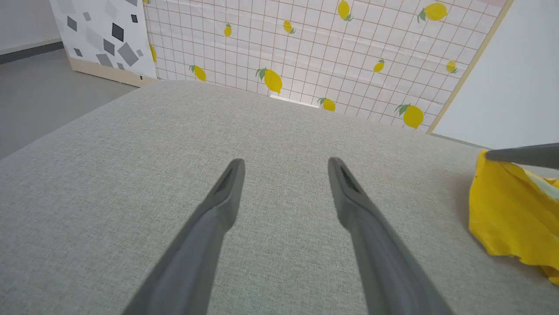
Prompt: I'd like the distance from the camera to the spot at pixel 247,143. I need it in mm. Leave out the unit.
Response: 270

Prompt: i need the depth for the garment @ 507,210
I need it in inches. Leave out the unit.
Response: 7.9

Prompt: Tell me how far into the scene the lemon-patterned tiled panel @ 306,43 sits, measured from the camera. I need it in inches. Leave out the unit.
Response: 30.8

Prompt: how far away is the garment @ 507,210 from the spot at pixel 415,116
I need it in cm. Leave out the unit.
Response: 73.2

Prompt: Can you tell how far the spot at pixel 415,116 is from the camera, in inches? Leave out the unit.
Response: 32.9

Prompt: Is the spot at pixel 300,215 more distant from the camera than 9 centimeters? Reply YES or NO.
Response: YES

